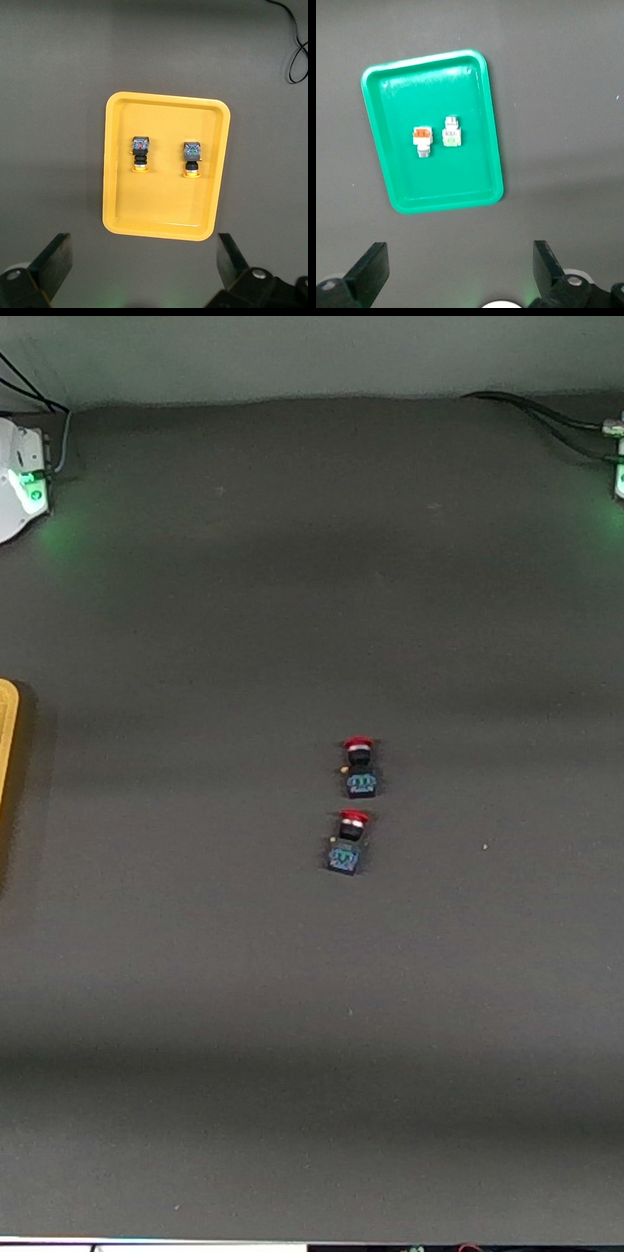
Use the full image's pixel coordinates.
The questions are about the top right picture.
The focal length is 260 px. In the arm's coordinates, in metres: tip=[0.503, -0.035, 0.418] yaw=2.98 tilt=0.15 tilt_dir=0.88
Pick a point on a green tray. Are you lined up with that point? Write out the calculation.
Green tray: at (463, 86)
Spot straight below the gripper: (487, 149)
Offset right in the picture ≈ -0.049 m
Offset up in the picture ≈ 0.135 m
Picture right, in the arm's axes = (cos(yaw), sin(yaw)) = (cos(2.98), sin(2.98)) = (-0.987, 0.161)
Picture up, in the arm's axes = (-sin(yaw), cos(yaw)) = (-0.161, -0.987)
Move = offset right × picture right + offset up × picture up = -0.049 × (-0.987, 0.161) + 0.135 × (-0.161, -0.987) = (0.027, -0.141) m
Goal = tip + move = (0.503, -0.035) + (0.027, -0.141) = (0.530, -0.176) m
Length of the move = √(0.027² + (-0.141)²) = 0.144 m
Lined up (within 0.02 m)? 0.144 ≥ 0.02, so no
